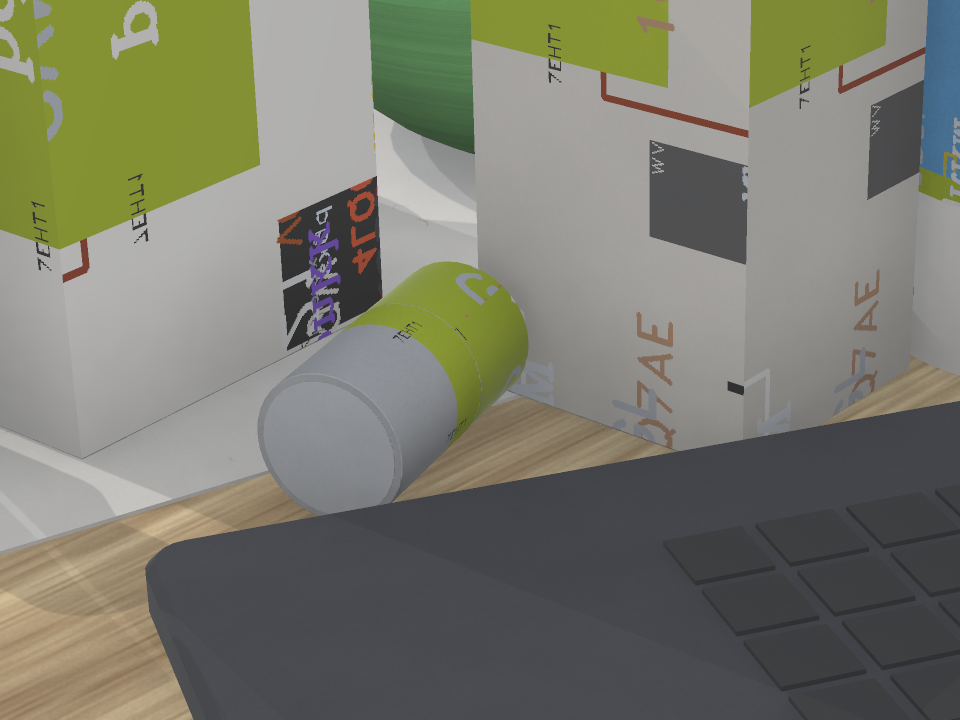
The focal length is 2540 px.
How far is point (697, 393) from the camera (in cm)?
52.7
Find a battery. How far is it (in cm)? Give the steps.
Location: (393, 389)
Endpoints: (344, 329), (444, 451)
Apparent span = √((444 − 344)² + (451 − 329)²) = 158 px
Actual span ≈ 3.2 cm
Distance from the camera = focal length × actual span ÷ apparent span = 2540 × 3.2 ÷ 158 = 51.4 cm
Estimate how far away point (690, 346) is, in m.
0.523
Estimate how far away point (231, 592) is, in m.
0.468
